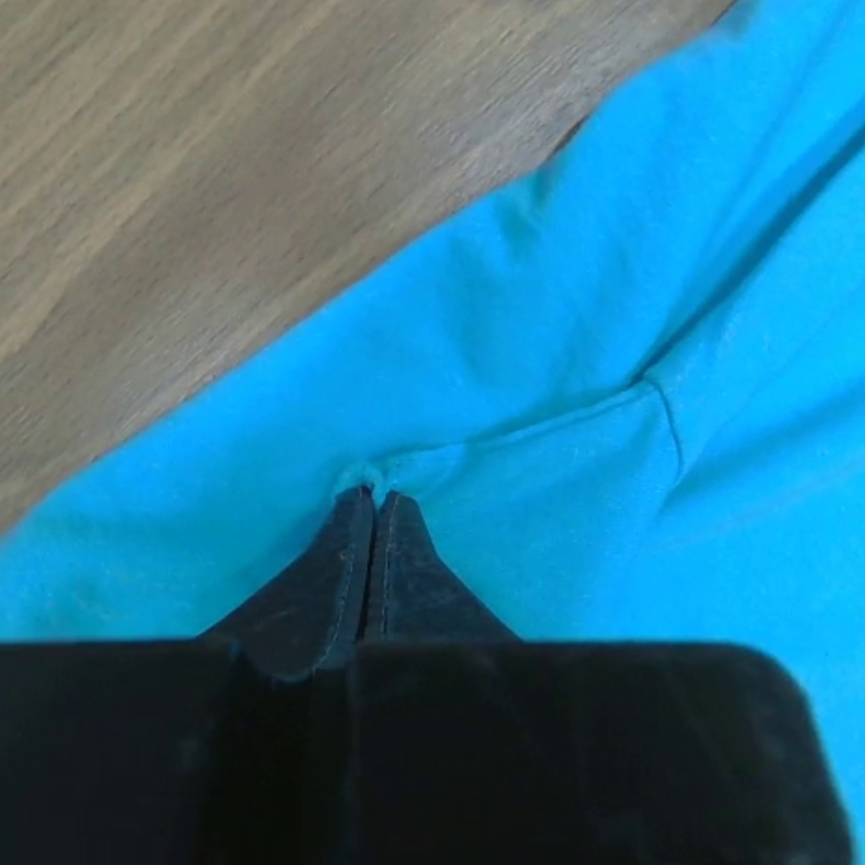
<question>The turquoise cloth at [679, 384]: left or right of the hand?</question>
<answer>right</answer>
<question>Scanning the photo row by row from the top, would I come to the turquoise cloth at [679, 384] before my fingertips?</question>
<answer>yes</answer>
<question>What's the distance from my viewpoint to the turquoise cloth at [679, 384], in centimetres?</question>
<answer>16</answer>
